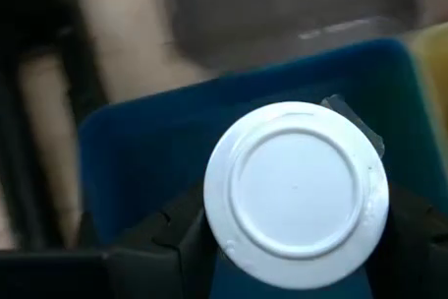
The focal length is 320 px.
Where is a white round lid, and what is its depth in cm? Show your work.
Pixel: (297, 185)
Edges: (204, 195), (387, 195)
Apparent size = 387 − 204 = 183 px
Actual size ≈ 4.3 cm
Distance from the camera = focal length × actual size / apparent size = 320 × 4.3 / 183 = 7.5 cm
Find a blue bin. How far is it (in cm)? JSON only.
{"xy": [150, 136], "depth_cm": 22.1}
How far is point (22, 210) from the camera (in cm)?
20.4
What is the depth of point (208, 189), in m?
0.077
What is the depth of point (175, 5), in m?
0.232
